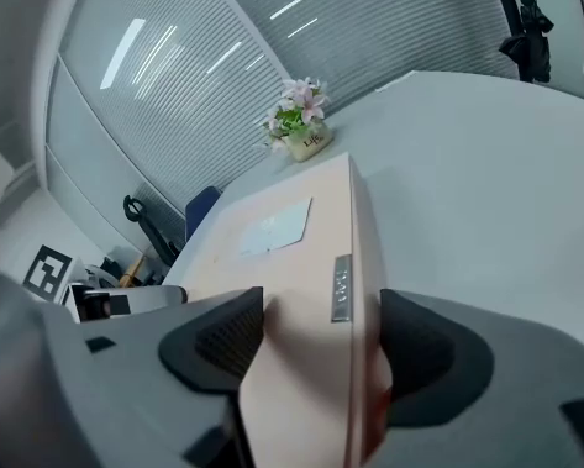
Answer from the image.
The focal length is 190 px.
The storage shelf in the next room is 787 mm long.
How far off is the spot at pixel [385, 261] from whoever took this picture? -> Roughly 14.6 cm
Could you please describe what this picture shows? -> A gripper with dark, textured pads is around a pale pink box-like object on a light table, with a small pot of pink and white flowers behind it and window blinds in the background.
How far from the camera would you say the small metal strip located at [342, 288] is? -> Roughly 9.4 cm
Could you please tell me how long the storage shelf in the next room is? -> 787 mm.
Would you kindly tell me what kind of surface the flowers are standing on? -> A light-coloured tabletop.
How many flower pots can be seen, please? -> Just one.
